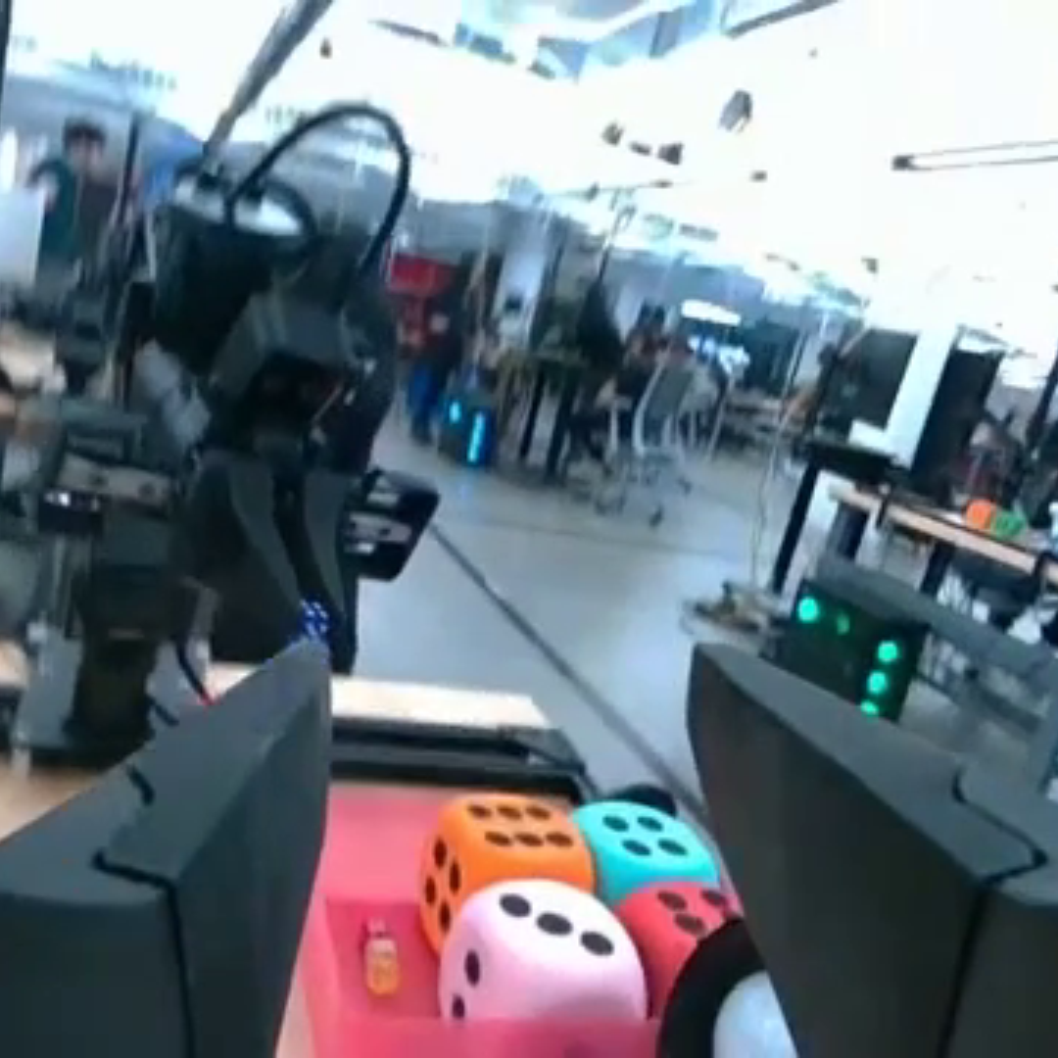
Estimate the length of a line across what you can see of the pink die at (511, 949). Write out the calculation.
Real size ~ 9.4 cm
Endpoints: (445, 949), (633, 949)
Size in the image = 633 - 445 = 188 px
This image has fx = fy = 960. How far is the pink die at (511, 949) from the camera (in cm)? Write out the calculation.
Depth = focal length * real size / size in the image = 960 * 9.4 / 188 = 48.0 cm
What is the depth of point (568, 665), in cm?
352.9
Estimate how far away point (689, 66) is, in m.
5.42
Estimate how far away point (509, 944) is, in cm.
45.0
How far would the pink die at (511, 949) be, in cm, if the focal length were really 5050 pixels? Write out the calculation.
Depth = focal length * real size / size in the image = 5050 * 9.4 / 188 = 252.5 cm
